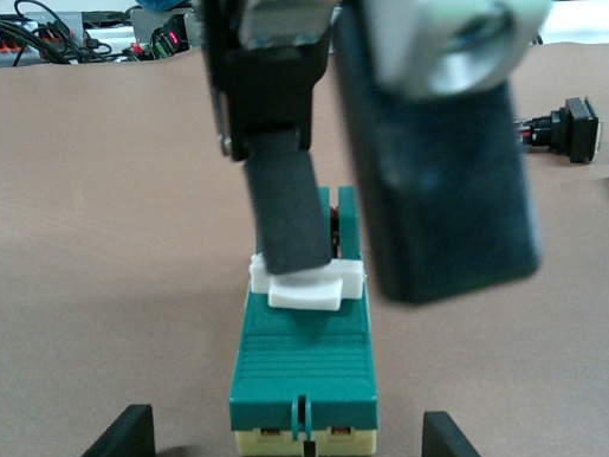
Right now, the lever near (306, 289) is 54 mm from the gripper tips.
